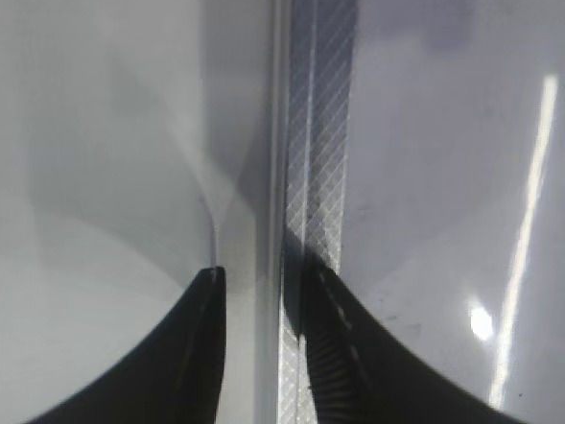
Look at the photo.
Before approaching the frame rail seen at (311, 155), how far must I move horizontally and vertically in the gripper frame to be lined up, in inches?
right by 0.4 inches, up by 1.6 inches
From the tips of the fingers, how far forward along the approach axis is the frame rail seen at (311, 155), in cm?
1.1 centimetres
